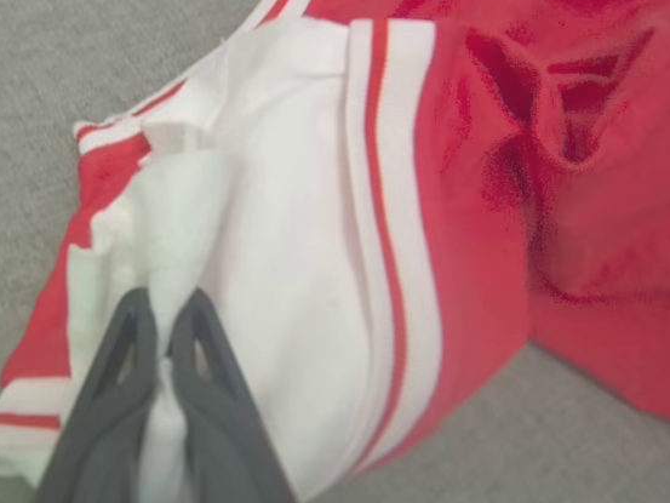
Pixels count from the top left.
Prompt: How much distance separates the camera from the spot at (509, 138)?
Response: 16.1 cm

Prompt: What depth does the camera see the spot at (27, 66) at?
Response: 16.4 cm

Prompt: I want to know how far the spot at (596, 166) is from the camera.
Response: 15.4 cm

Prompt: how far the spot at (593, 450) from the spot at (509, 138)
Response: 8.4 cm

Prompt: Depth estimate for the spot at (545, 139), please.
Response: 15.7 cm

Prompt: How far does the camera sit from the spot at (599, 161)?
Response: 15.3 cm

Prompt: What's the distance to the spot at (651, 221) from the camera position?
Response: 16.5 cm

